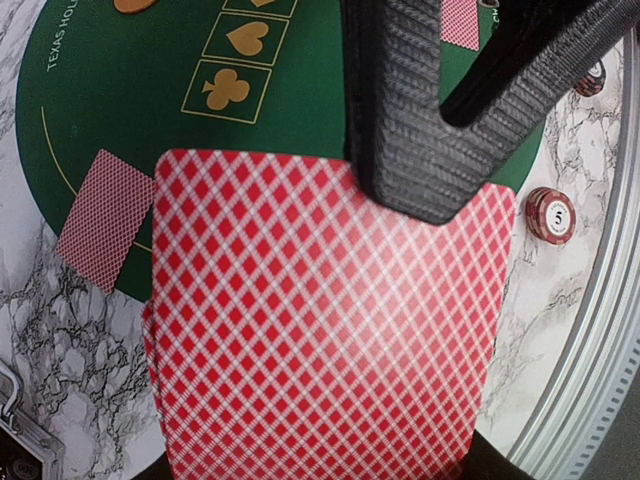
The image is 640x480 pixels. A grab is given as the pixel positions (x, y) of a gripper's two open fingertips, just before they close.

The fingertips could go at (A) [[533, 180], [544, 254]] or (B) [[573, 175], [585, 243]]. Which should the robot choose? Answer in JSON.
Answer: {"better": "A", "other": "misses"}

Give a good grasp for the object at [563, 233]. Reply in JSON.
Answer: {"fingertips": [[541, 173], [549, 258]]}

